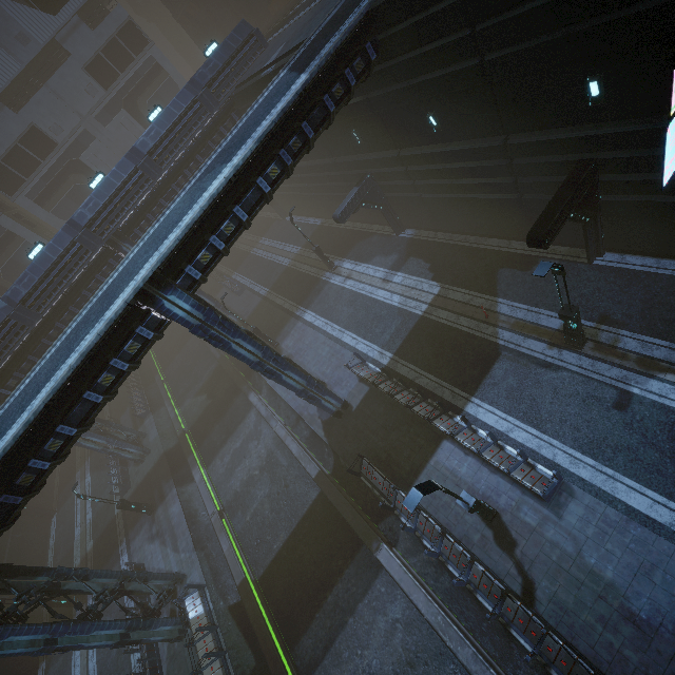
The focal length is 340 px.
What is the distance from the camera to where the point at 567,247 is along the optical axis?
1603 cm

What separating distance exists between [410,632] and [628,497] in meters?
9.21

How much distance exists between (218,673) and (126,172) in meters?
27.4

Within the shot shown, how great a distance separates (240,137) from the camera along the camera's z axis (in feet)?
41.9

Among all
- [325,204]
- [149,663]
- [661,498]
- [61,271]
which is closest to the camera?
[661,498]

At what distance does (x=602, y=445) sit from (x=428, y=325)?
9.15m

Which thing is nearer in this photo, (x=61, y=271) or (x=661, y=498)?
(x=661, y=498)

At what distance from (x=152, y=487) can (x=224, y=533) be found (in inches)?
382

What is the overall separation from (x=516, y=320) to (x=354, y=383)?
8.92 m

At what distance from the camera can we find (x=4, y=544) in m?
28.5

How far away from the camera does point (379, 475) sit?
15.0m

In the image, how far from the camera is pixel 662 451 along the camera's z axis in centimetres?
1062

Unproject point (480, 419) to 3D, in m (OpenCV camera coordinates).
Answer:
(6.08, 3.48, 14.37)

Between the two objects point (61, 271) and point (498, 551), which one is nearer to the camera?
point (498, 551)

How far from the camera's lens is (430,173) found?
1753cm

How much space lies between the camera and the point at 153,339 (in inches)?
466

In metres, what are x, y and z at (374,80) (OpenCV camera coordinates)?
(1.63, -11.21, 14.73)

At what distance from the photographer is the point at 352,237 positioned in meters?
27.5

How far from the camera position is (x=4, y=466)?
10.3 meters

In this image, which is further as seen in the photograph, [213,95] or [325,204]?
[325,204]

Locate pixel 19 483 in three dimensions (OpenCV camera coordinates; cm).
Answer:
(-1030, 473, 1093)

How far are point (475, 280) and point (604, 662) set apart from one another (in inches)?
590

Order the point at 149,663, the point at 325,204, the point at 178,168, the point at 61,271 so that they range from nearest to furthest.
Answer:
the point at 149,663 < the point at 61,271 < the point at 178,168 < the point at 325,204
